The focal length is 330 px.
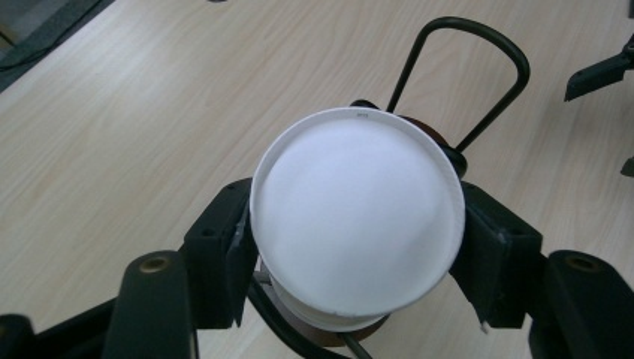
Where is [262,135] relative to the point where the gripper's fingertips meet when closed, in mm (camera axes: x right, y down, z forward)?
(-61, -49, 188)

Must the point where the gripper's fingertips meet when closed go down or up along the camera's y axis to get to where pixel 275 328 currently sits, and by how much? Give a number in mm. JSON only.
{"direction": "down", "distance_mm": 41}

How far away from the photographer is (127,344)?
0.05 m

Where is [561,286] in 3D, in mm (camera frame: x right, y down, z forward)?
(45, 20, 59)

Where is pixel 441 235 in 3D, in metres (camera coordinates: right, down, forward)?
(0.031, 0.014, 0.079)

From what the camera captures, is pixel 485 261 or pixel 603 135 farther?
pixel 603 135

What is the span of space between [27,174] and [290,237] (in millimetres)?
325

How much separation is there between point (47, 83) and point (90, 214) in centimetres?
15.6

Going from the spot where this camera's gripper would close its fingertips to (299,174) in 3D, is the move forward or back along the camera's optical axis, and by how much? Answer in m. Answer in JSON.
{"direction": "back", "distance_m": 0.029}

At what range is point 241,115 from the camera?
309mm

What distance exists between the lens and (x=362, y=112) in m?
0.09

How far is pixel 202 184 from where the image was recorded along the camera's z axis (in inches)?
11.13

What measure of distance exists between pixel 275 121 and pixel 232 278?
0.25m

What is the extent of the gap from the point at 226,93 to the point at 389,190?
27.4 cm

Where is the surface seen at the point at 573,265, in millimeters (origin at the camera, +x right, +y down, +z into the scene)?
(51, 17, 64)

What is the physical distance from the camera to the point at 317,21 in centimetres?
35.4

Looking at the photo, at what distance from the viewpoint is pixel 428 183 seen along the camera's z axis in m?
0.08

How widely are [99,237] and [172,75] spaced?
0.17m

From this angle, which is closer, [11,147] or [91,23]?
[11,147]

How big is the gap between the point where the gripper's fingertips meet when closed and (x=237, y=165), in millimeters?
195

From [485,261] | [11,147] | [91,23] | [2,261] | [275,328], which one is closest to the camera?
[485,261]

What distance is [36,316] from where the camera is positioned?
0.24 m

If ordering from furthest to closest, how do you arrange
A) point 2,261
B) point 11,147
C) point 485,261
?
point 11,147 > point 2,261 > point 485,261

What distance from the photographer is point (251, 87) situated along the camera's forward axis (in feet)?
1.05

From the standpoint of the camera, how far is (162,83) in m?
0.32

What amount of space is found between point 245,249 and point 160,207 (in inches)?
8.84

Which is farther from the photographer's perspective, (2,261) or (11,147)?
(11,147)
